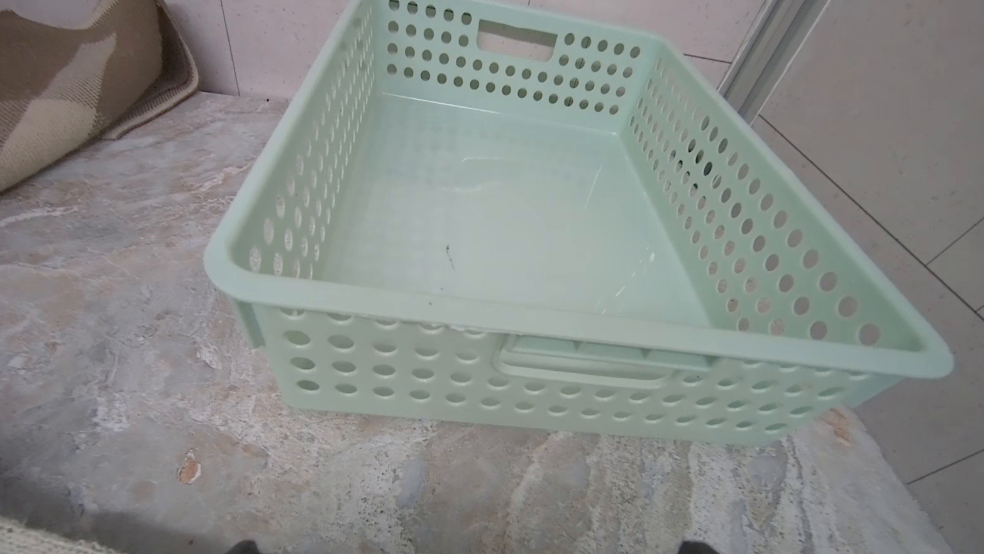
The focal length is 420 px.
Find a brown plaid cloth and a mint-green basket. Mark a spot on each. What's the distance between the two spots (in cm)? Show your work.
Brown plaid cloth: at (1, 89), depth ≈ 26.7 cm
Mint-green basket: at (520, 239), depth ≈ 28.3 cm
Offset in the image plane ≈ 34.2 cm
Depth offset = 28.3 − 26.7 = 1.6 cm
Distance = √(offset in the image plane² + depth offset²) = √(34.2² + 1.6²) = 34.2 cm
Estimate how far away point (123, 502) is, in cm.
15.5
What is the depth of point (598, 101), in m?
0.384
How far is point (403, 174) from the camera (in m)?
0.305
